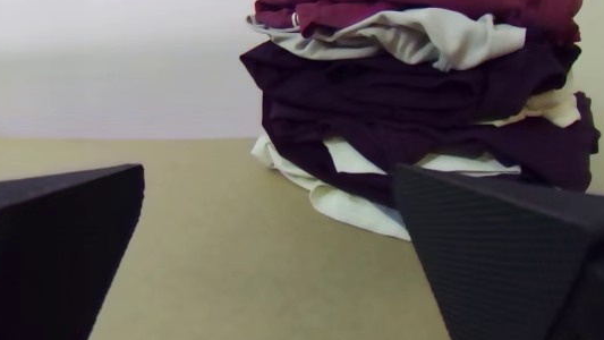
Prompt: Report the depth value at the spot at <273, 210>. Answer in a sentence.
Response: The camera is separated from the spot at <273, 210> by 39 cm.

Prompt: What is the distance between the camera and the spot at <296, 230>? Answer in a sentence.
Response: The distance from the camera to the spot at <296, 230> is 36 cm.

Prompt: How far into the scene is the spot at <239, 183>, counting from the camera? Answer in a sentence.
Response: The z-distance from the camera to the spot at <239, 183> is 44 cm.

Prompt: How far off is the spot at <295, 326> from whoever took this picture? Answer in a sentence.
Response: The camera sees the spot at <295, 326> at a depth of 25 cm.

Prompt: Along the viewing direction, how far away is the spot at <312, 133>? Answer in a sentence.
Response: From the viewpoint of this photo, the spot at <312, 133> is 37 cm away.

Prompt: Depth to the spot at <313, 160>, please. Answer in a sentence.
Response: The spot at <313, 160> sits 38 cm from the camera.

Prompt: So how far away from us is the spot at <294, 177> in this picture? Answer in a sentence.
Response: The camera is separated from the spot at <294, 177> by 43 cm.

